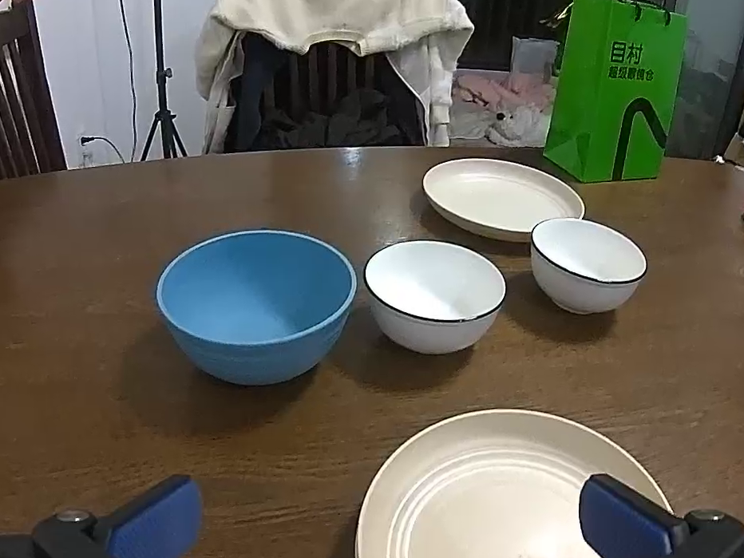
1. Moving the blue bowl @ 255,307 which way, left or right, would make it less off-centre in the picture?
right
2. Pulling the blue bowl @ 255,307 toward the side edge of the photo it's closest to: right or left?
left
